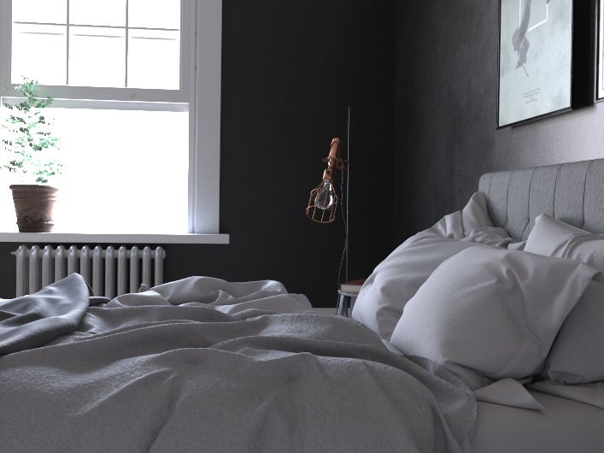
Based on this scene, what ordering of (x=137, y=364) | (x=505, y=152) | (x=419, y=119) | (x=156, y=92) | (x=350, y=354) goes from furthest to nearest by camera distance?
(x=156, y=92) → (x=419, y=119) → (x=505, y=152) → (x=350, y=354) → (x=137, y=364)

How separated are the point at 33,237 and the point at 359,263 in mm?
2462

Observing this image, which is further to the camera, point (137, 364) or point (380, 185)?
point (380, 185)

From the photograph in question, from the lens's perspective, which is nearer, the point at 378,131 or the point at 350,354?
the point at 350,354

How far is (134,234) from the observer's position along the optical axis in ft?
18.2

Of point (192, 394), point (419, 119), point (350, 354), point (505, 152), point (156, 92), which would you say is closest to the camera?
point (192, 394)

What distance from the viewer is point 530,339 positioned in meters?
2.17

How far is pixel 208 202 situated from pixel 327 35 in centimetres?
162

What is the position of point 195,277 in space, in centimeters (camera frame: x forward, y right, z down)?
(319, -45, 21)

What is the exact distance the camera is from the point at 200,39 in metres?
5.72

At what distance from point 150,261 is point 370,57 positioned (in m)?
2.35

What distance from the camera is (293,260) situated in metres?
5.99

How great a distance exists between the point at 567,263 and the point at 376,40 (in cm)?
424

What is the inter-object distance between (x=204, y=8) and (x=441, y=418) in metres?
4.49

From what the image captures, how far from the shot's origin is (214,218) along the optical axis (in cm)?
577

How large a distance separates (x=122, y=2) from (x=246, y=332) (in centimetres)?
393

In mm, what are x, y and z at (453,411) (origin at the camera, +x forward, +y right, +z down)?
(1966, 393, 481)

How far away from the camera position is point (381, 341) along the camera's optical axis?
242cm

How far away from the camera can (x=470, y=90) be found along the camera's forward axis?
4303 millimetres

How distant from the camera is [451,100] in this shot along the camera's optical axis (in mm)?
4639

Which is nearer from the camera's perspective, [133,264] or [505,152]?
[505,152]

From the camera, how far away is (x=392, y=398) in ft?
6.37

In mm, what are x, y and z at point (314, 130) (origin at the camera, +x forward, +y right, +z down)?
(5982, 102, -760)
